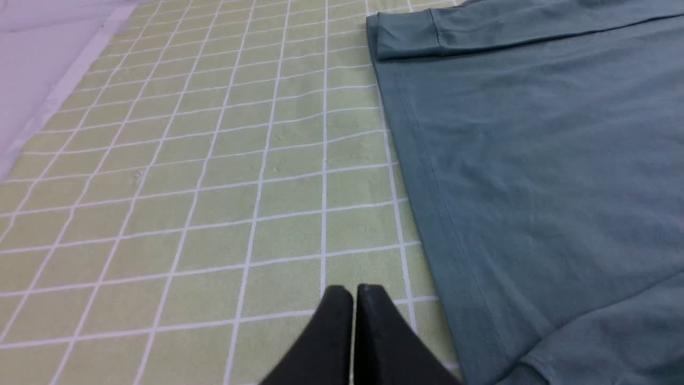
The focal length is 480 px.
I need to know if the point at 569,318 is closer than 4.1 inches to the camera.
=> no
I need to know if the point at 314,90 is closer than 9 inches to the camera.
=> no
I need to know if the point at 369,307 is closer than 7 inches to the camera.
=> yes
I need to know if the point at 537,265 is closer than 20 inches to the camera.
=> yes
I need to know if the point at 583,94 is closer than 20 inches to the camera.
=> yes
I need to know if the point at 130,136 is closer than 36 inches to the camera.
=> yes
Find the real distance, not the image one, between the point at 537,265 and the point at 314,90. Report lengths in inches. Tell me briefly.
=> Just about 10.0 inches.
how about the point at 436,263, is it farther than 20 inches from the camera
=> no
